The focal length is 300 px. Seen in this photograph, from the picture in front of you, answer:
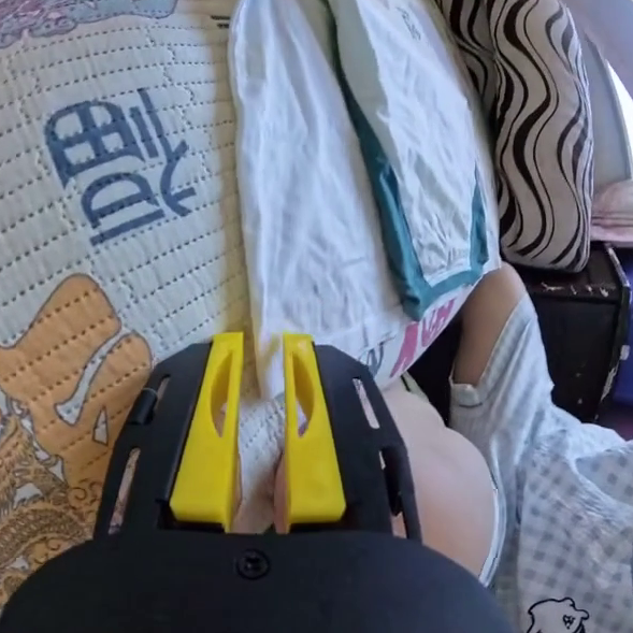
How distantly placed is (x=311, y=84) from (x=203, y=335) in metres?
0.240

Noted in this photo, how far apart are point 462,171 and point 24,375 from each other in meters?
0.679

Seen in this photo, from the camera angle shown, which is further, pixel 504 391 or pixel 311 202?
pixel 504 391

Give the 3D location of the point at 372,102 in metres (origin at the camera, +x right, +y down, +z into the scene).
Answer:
(0.064, -0.214, 0.263)

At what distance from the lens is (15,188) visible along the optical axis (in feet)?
0.300

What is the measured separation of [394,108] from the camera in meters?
0.310

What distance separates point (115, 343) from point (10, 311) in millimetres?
60

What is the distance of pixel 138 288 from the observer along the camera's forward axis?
146mm

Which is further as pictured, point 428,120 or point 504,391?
point 504,391

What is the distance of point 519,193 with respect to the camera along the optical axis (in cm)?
83.4

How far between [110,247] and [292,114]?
179 millimetres

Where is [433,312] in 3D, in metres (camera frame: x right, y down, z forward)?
(0.183, -0.008, 0.459)

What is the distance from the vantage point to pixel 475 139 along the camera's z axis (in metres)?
0.656

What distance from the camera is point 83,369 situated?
12.6cm

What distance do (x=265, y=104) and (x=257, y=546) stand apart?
0.826 ft

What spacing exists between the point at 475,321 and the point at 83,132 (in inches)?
35.62

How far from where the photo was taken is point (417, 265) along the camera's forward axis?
37.2 centimetres

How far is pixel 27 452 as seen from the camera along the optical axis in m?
0.100

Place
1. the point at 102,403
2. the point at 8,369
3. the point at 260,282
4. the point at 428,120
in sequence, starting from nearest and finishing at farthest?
the point at 8,369 → the point at 102,403 → the point at 260,282 → the point at 428,120

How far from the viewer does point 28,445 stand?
101 millimetres

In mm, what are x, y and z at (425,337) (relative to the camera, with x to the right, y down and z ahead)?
(170, 32, 461)

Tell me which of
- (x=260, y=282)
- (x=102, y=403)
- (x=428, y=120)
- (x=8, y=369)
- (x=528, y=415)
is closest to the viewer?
(x=8, y=369)

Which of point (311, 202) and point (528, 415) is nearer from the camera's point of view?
point (311, 202)
